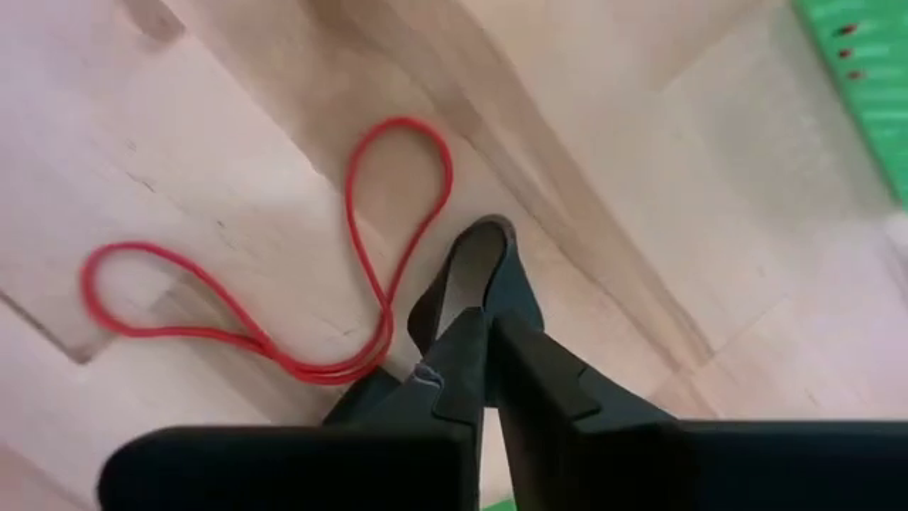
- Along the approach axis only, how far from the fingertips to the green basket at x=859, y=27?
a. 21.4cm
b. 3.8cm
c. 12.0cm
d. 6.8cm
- b
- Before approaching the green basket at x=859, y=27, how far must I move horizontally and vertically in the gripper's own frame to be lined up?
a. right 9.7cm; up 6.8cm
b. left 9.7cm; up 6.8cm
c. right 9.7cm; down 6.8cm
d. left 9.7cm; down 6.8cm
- a
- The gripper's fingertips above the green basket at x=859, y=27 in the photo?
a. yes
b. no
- b
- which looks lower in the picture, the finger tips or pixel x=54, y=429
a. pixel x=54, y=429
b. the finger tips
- a
